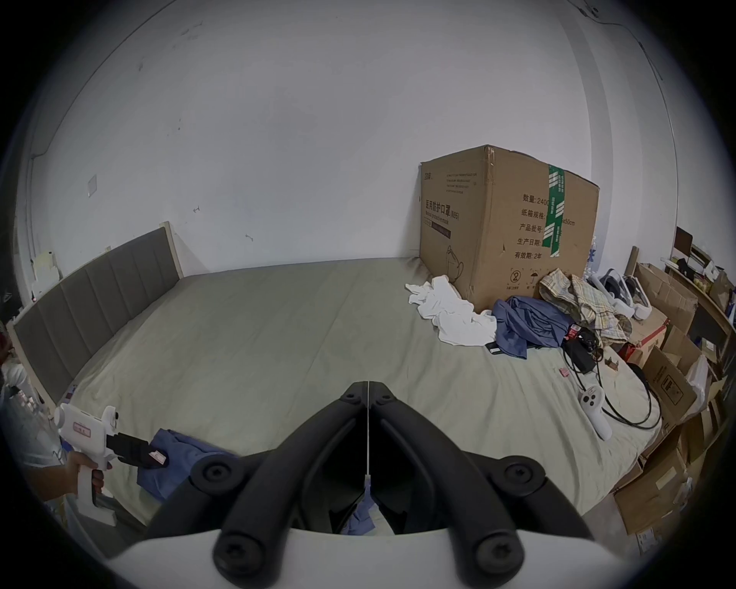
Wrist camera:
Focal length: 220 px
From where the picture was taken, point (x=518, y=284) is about 56.7 cm away.
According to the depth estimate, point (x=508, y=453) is 25.4 cm from the camera.
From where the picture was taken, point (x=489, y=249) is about 51.7 cm away.
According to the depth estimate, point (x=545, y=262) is 53.2 cm from the camera.
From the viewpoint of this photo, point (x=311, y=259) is 114.0 cm away.
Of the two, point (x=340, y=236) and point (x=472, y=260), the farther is point (x=340, y=236).
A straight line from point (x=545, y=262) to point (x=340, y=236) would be 92.0 cm long.
